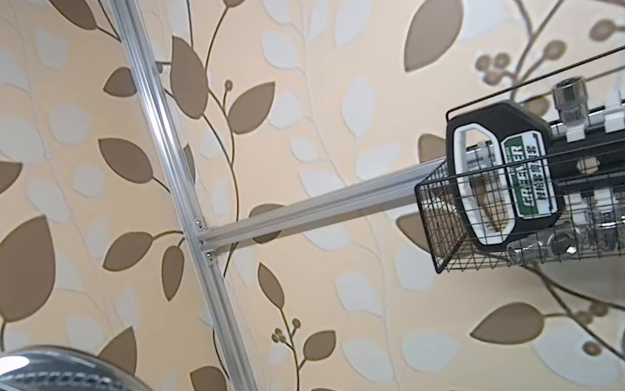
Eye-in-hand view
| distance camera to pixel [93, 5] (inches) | 32.8 |
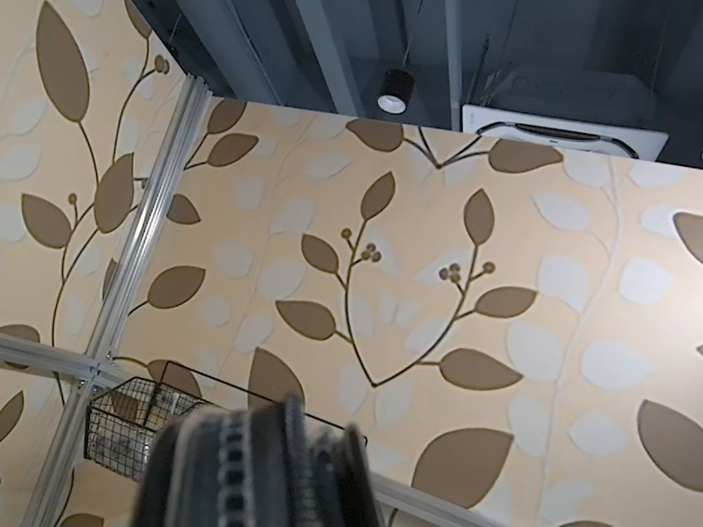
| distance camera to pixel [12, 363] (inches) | 29.7 |
